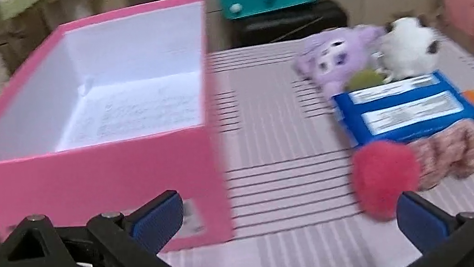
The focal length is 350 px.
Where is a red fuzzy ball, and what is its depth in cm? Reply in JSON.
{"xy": [386, 169], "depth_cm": 24.5}
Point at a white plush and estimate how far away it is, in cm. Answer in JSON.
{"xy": [410, 46], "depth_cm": 38.4}
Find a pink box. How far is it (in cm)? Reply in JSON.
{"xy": [104, 121], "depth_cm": 38.2}
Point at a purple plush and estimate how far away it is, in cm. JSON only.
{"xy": [332, 56], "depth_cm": 39.3}
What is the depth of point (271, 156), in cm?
32.3
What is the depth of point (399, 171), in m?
0.245
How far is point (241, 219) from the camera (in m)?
0.264
